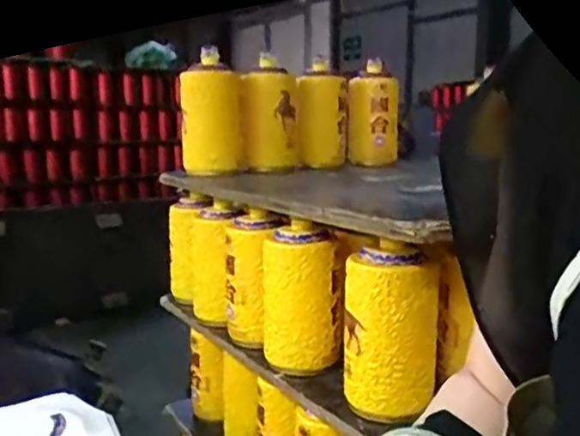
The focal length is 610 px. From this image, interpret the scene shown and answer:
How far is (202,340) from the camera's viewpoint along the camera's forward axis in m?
1.005

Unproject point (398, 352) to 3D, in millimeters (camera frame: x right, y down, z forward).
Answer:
(103, 127, 582)

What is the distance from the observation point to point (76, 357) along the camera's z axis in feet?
7.224

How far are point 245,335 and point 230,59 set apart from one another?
1.659 ft

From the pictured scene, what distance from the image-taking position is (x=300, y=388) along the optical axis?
2.305 feet

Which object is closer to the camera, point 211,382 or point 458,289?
point 458,289

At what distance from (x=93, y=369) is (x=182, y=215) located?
1.478m

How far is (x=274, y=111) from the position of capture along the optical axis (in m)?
1.005

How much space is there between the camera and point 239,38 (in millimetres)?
1080

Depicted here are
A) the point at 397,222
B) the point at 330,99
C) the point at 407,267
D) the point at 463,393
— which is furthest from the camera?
the point at 330,99

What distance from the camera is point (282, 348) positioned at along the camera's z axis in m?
0.706

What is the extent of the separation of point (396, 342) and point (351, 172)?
1.775ft

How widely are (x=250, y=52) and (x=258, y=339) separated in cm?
56.4

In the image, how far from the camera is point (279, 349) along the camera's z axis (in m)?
0.709

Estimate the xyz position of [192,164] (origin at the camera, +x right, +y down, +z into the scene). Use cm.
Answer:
(-15.3, -8.4, 96.6)

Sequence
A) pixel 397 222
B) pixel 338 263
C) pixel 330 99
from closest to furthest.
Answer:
pixel 397 222, pixel 338 263, pixel 330 99

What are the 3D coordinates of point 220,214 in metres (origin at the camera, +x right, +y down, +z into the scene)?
(-0.100, -0.004, 0.879)

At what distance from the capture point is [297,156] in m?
1.043

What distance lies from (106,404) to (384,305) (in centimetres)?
195.0

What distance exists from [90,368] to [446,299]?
6.232ft

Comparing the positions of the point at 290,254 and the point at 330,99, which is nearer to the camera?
the point at 290,254

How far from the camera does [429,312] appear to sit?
23.24 inches

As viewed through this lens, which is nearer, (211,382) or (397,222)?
(397,222)
